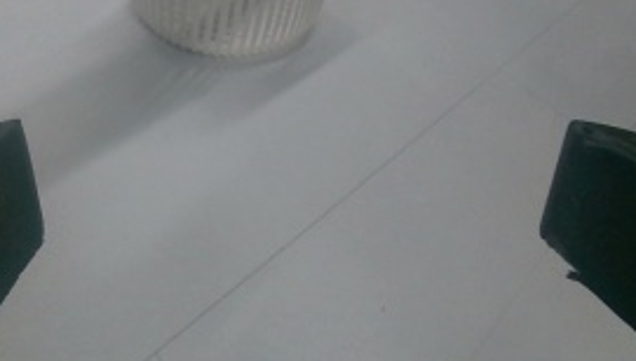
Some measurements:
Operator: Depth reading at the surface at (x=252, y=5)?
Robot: roughly 27.3 cm
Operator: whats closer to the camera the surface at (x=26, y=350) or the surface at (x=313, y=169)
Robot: the surface at (x=26, y=350)
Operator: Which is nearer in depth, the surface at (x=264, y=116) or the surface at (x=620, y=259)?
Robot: the surface at (x=620, y=259)
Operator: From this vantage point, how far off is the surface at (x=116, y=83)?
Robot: roughly 26.7 cm
